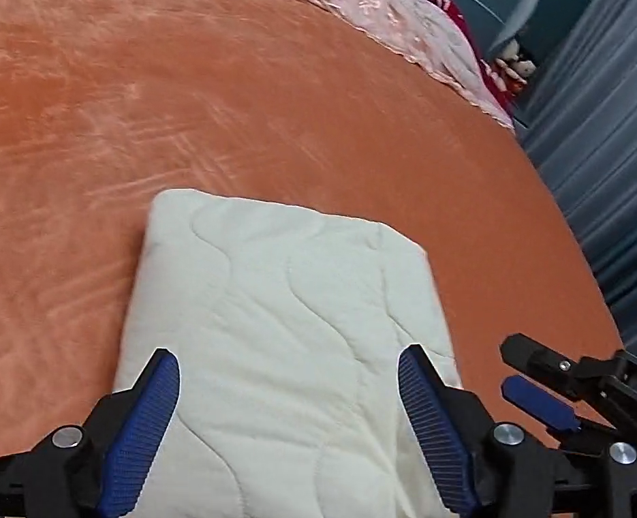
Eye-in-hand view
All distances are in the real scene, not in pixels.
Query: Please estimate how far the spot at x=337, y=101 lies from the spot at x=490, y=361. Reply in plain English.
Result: From the spot at x=337, y=101 to the spot at x=490, y=361 it is 56.6 centimeters.
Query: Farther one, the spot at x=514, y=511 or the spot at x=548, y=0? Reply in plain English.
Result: Between the spot at x=548, y=0 and the spot at x=514, y=511, the one that lies farther from the camera is the spot at x=548, y=0.
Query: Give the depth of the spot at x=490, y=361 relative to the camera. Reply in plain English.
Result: The range from the camera to the spot at x=490, y=361 is 56.6 centimeters.
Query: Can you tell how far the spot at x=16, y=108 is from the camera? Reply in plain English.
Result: From the lens, the spot at x=16, y=108 is about 37.7 centimeters away.
